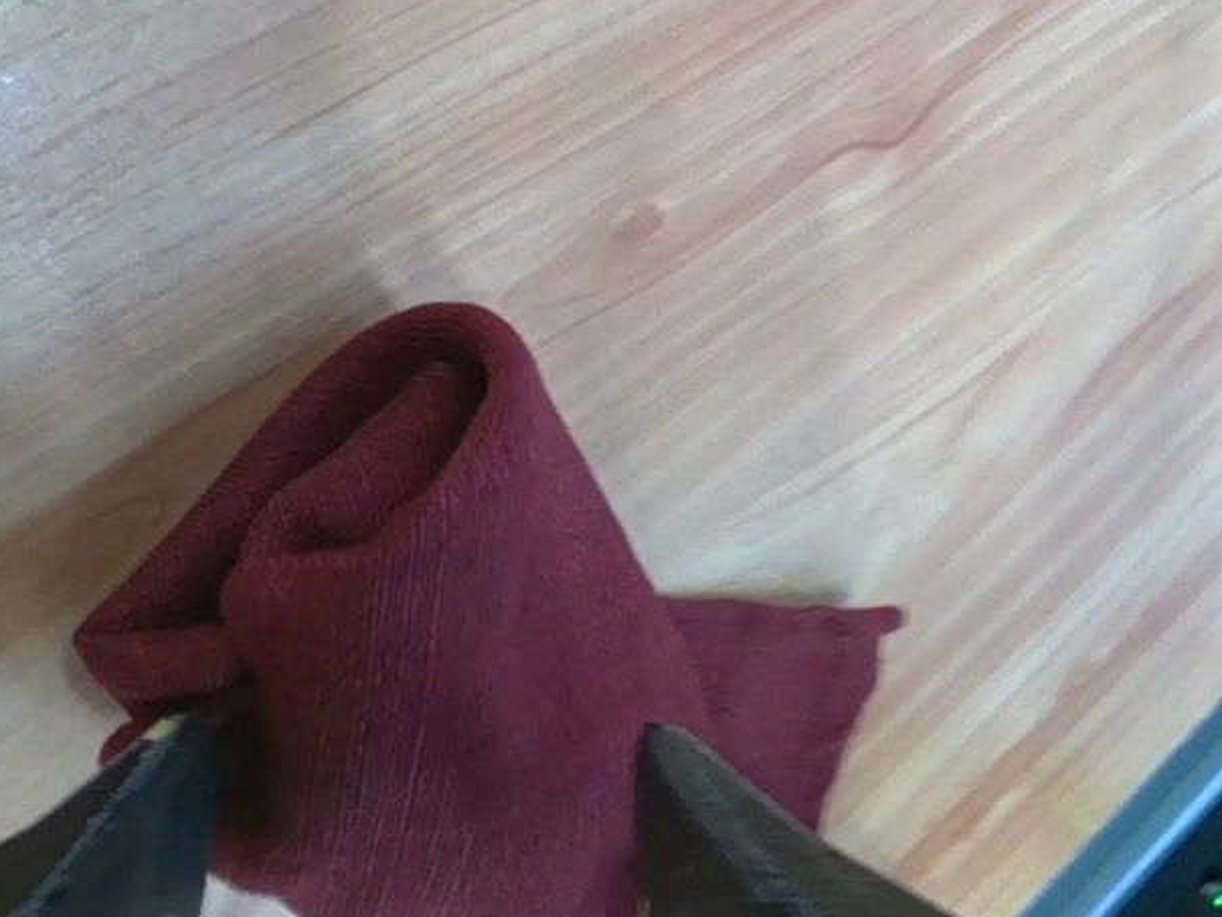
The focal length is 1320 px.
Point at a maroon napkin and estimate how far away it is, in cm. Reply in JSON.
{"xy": [397, 608], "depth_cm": 14.7}
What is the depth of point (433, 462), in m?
0.16
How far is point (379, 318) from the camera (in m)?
0.17
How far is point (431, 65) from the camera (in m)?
0.16
